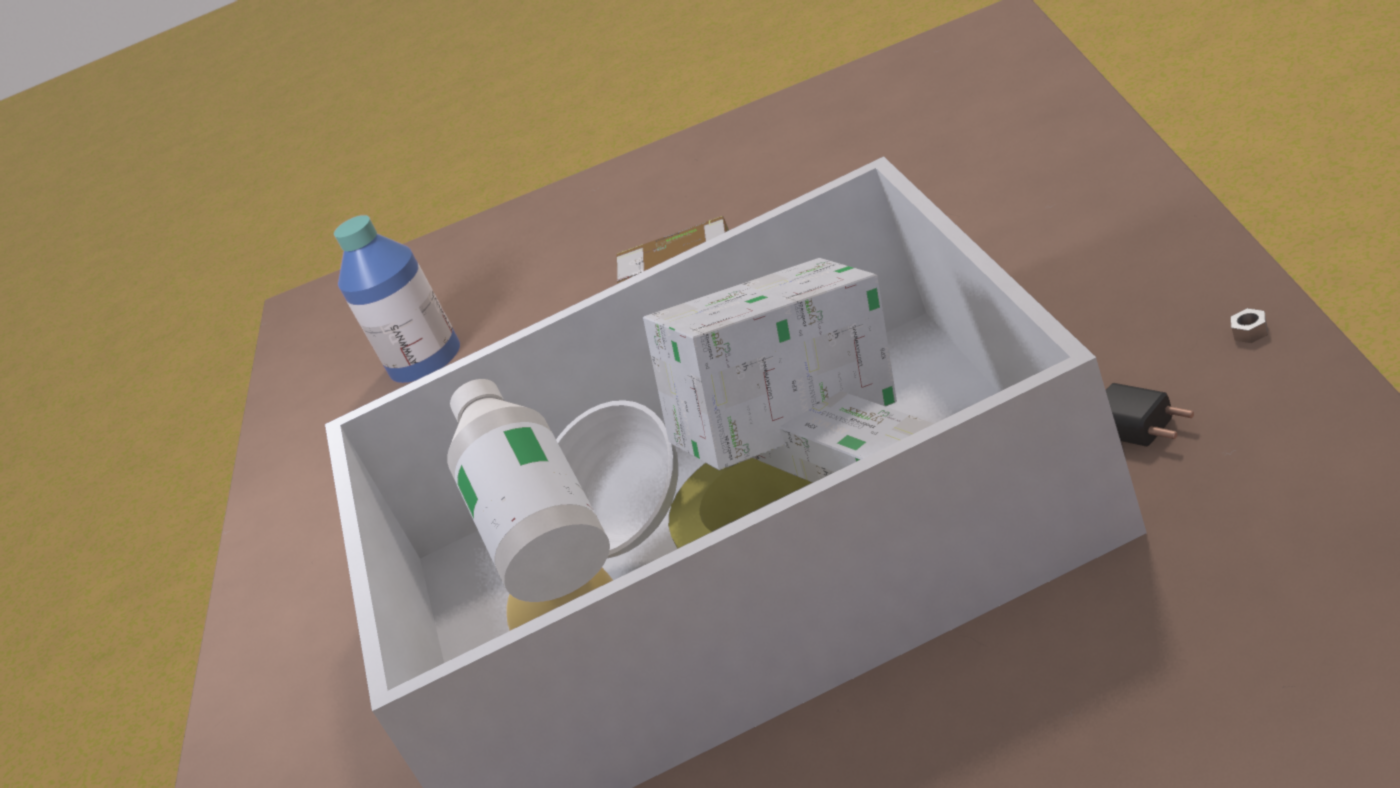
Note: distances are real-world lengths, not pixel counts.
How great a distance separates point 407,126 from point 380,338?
273.0cm

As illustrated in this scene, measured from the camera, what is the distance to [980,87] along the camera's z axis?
1.414 metres

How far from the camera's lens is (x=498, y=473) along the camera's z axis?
3.077ft

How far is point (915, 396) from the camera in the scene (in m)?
1.092

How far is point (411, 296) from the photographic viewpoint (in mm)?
1327

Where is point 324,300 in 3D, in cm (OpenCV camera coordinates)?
(-34.0, -8.5, 154.5)

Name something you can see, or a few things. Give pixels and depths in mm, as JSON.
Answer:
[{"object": "bottle", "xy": [393, 303], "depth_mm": 1321}, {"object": "bowl", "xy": [623, 469], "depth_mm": 1054}]

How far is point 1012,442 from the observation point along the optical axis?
868mm

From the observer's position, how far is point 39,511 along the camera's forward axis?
10.080ft

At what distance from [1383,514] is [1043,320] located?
0.197 metres

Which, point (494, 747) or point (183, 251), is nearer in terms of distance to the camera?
point (494, 747)

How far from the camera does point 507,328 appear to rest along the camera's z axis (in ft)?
4.508

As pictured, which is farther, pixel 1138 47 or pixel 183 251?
pixel 183 251

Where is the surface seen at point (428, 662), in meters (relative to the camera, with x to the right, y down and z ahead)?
(-0.158, 0.156, 0.995)

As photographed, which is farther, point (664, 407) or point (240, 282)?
point (240, 282)

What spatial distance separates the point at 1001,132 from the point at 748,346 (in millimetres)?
482

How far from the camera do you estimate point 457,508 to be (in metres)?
1.138

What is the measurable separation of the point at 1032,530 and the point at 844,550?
105 mm
